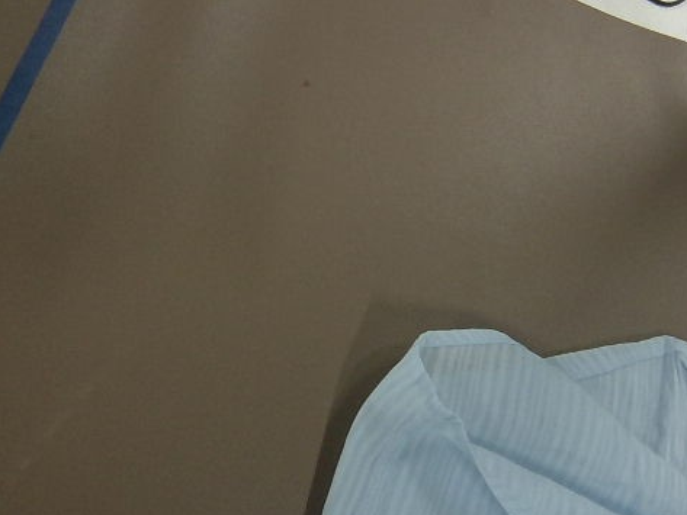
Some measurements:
Operator: Measure the straight-line distance from point (48, 343) to point (397, 412). (Unit: cm)
Robot: 15.1
Operator: Measure the straight-line distance from point (278, 290) to point (419, 348). (Unit: cm)
Robot: 6.9
Operator: please estimate depth for point (278, 290)
(Unit: cm)
Robot: 30.7
Operator: For the log: distance between point (557, 302) and point (154, 50)? (Unit: cm)
Robot: 23.2
